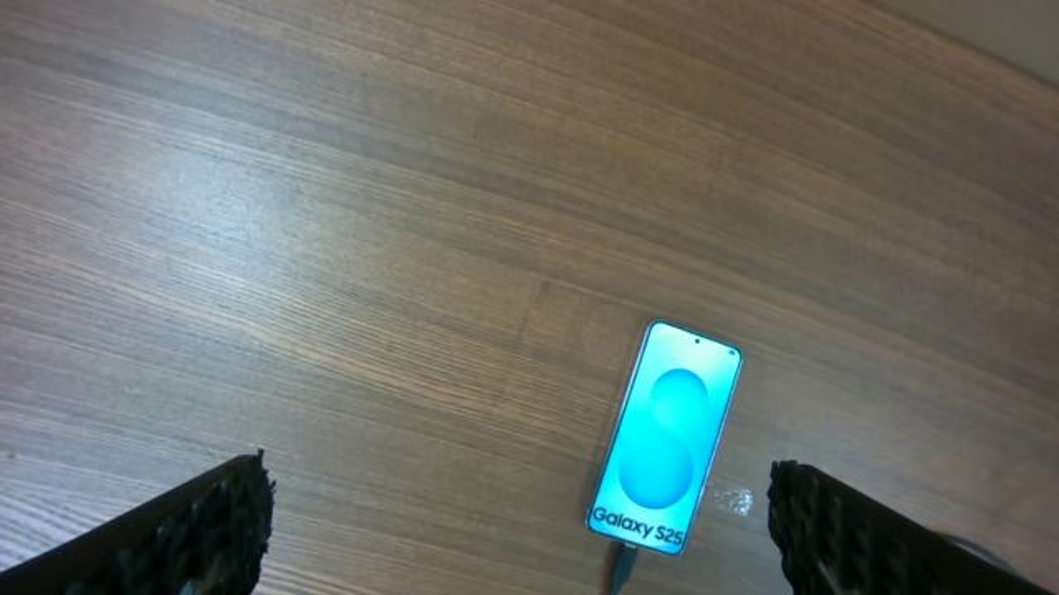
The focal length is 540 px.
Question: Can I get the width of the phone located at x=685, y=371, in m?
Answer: Around 0.069 metres

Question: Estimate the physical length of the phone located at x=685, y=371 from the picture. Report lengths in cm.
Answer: Around 14.7 centimetres

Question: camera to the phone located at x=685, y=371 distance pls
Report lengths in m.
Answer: Around 0.362 metres

